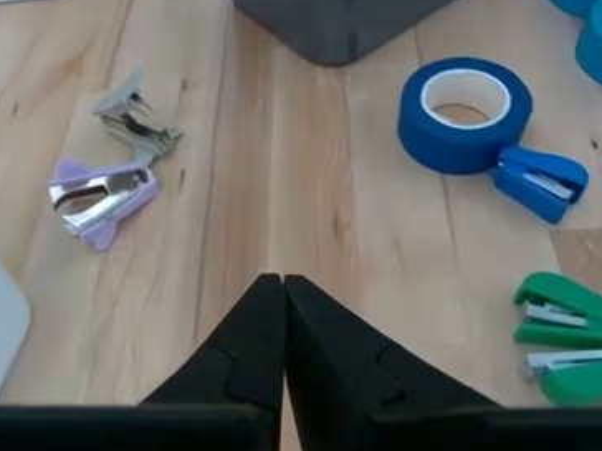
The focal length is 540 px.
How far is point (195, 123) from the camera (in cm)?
32.5
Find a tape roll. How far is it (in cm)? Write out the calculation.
Position in the image: (453, 147)
Endpoints: (399, 116), (528, 116)
Apparent size = 528 - 399 = 129 px
Actual size ~ 6.0 cm
Distance from the camera = focal length * actual size / apparent size = 540 * 6.0 / 129 = 25.1 cm
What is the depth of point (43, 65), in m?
0.384
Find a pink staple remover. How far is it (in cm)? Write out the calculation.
Position in the image: (96, 195)
Endpoints: (65, 225), (119, 165)
Apparent size = sqrt((119 - 65)**2 + (225 - 165)**2) = 81 px
Actual size ~ 4.4 cm
Distance from the camera = focal length * actual size / apparent size = 540 * 4.4 / 81 = 29.3 cm
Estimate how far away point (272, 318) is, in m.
0.083
